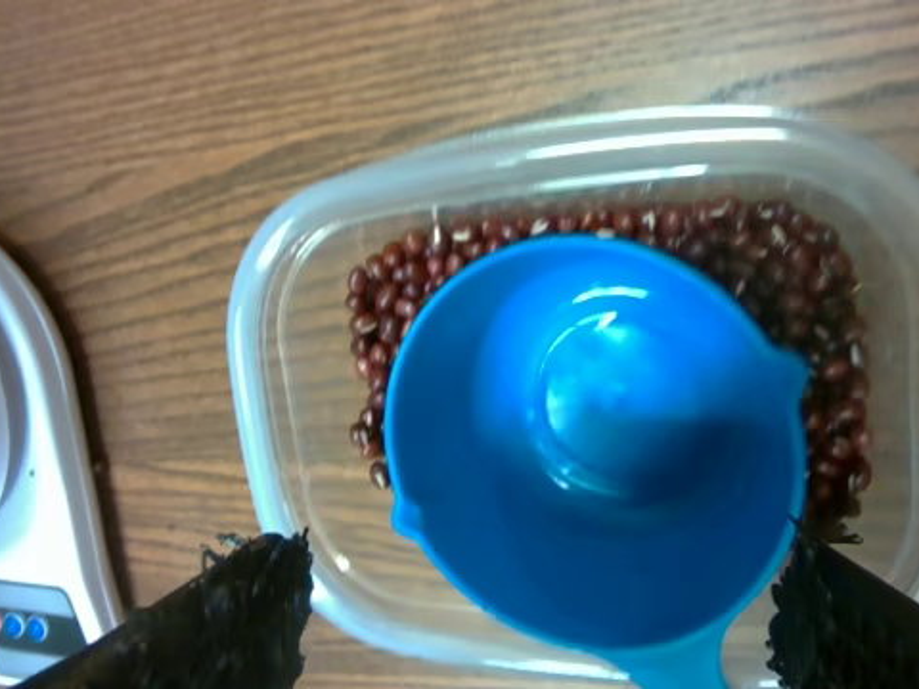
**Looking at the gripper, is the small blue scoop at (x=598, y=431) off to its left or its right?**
Right

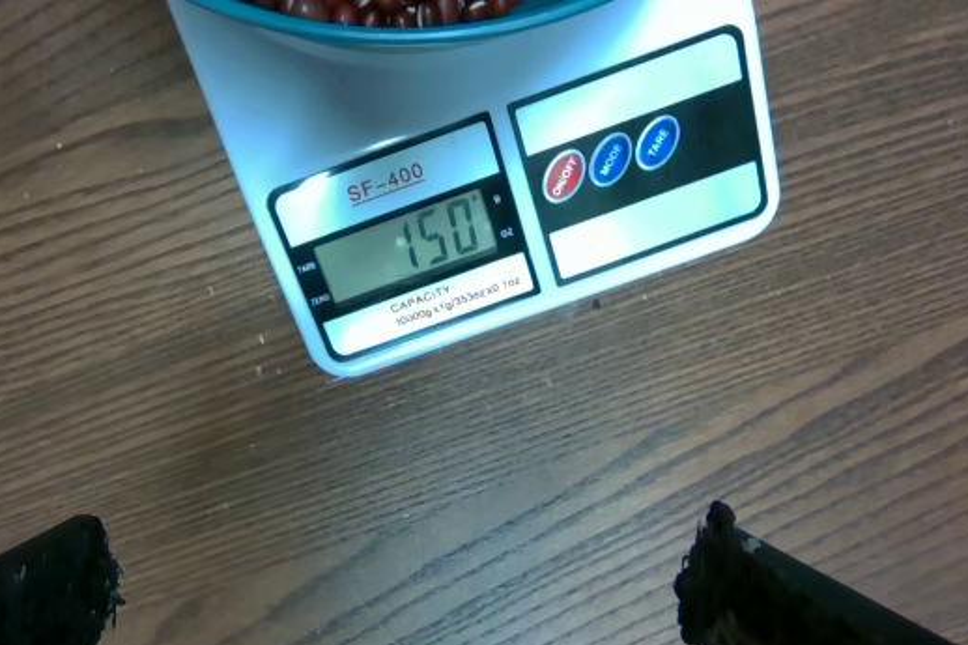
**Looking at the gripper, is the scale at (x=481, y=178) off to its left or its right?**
Right

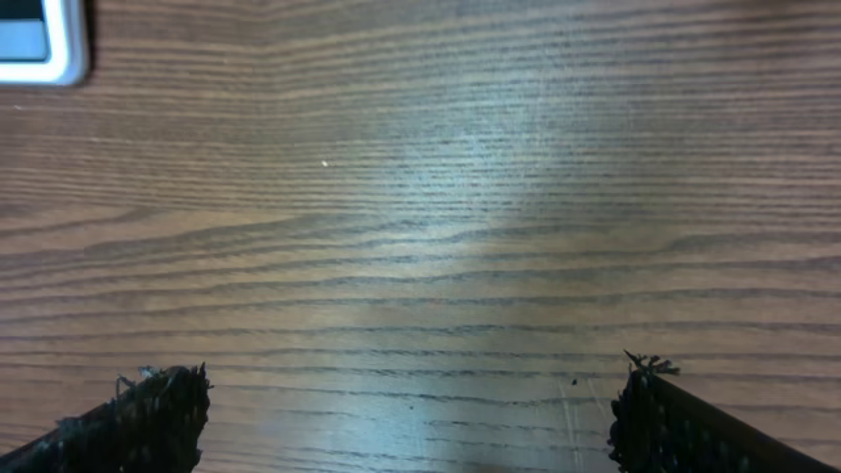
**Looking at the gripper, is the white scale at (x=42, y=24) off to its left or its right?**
Left

